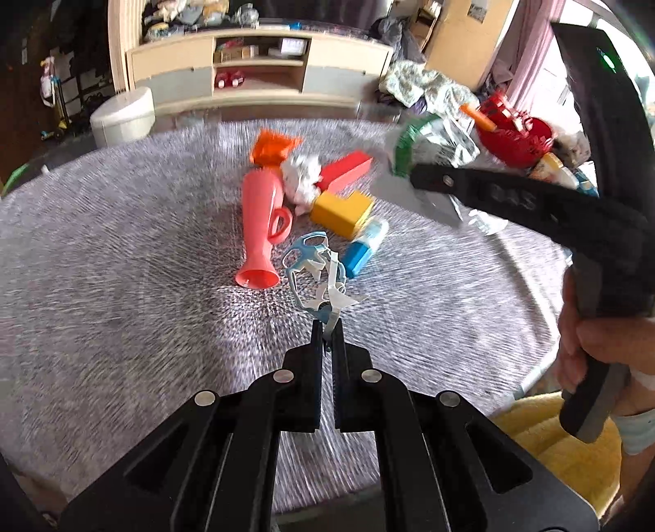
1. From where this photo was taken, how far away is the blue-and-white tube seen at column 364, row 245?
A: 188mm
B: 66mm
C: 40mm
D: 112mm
A
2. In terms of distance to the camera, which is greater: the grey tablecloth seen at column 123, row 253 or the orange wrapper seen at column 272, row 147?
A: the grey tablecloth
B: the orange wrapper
B
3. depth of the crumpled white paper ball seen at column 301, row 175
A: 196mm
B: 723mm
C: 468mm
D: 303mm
A
